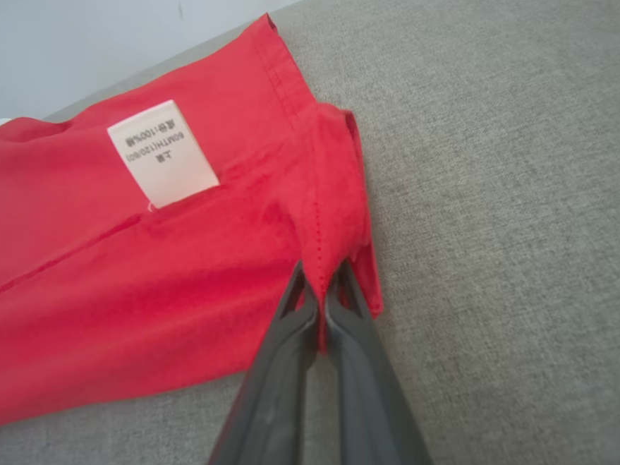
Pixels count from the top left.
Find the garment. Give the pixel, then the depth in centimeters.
(58,273), 16 cm
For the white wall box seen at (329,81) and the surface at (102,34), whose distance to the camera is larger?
Not in view.
